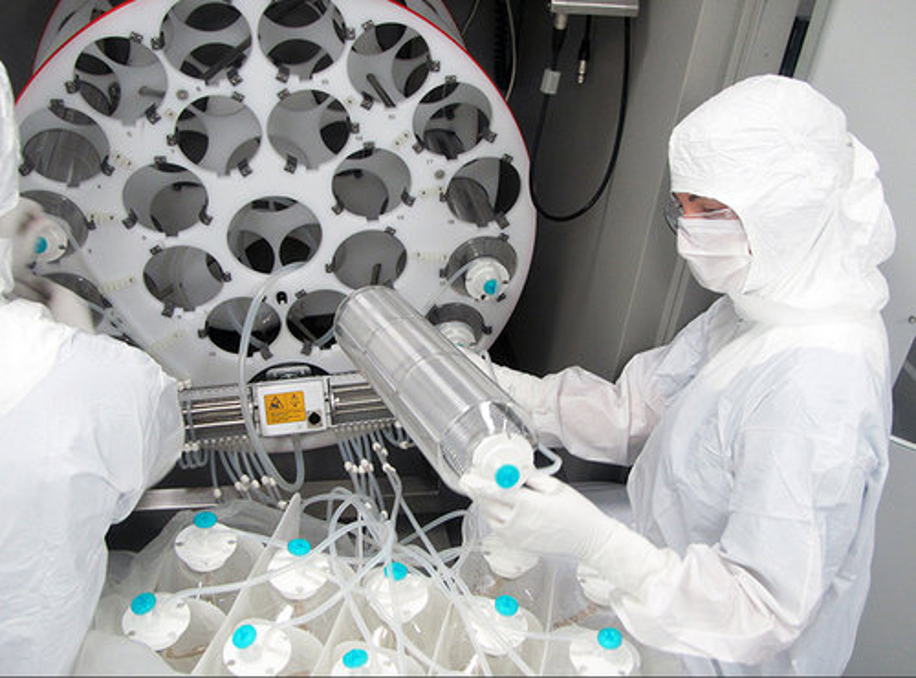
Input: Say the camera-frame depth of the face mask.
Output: Estimated at 136 cm.
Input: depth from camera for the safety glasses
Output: Roughly 141 cm from the viewpoint.
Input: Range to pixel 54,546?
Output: The camera is 127 cm from pixel 54,546.
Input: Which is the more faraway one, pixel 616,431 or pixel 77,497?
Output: Probably pixel 616,431.
